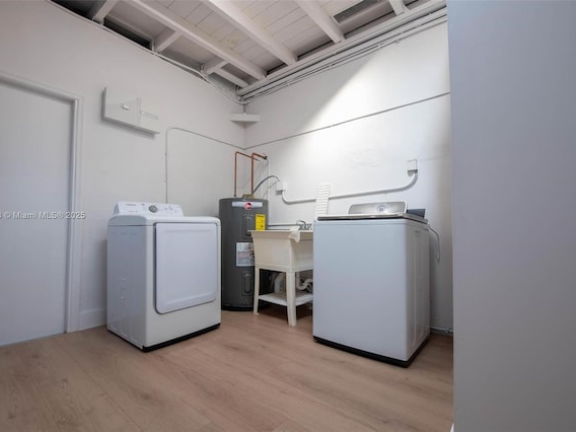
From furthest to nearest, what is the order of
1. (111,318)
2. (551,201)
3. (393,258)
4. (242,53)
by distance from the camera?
(242,53), (111,318), (393,258), (551,201)

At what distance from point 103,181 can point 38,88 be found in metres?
0.71

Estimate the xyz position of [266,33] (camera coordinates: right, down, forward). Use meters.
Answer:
(-0.20, -1.64, 2.32)

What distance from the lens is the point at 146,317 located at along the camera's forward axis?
1.54 metres

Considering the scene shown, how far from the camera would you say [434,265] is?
1.98m

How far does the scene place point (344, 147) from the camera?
246cm

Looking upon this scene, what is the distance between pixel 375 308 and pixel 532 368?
96cm

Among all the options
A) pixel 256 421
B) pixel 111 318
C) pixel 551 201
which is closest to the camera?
pixel 551 201

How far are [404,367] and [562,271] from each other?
1.15 metres

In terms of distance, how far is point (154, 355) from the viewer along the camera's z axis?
1.52 m

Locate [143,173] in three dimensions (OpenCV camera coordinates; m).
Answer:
(-1.30, -0.38, 2.29)

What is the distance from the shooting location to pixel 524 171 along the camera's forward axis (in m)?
0.55

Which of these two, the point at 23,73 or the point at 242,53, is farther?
the point at 242,53

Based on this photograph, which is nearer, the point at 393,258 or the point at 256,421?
the point at 256,421

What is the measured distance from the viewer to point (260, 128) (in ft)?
10.3

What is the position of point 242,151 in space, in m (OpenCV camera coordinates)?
(-0.58, -0.82, 3.29)

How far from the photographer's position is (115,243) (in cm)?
182

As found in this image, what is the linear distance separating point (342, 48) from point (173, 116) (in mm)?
1735

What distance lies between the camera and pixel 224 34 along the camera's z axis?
7.79ft

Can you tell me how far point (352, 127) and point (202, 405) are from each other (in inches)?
90.8

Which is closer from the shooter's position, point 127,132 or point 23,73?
point 23,73

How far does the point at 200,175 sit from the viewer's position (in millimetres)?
2764

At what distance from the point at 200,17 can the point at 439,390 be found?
3.00 metres
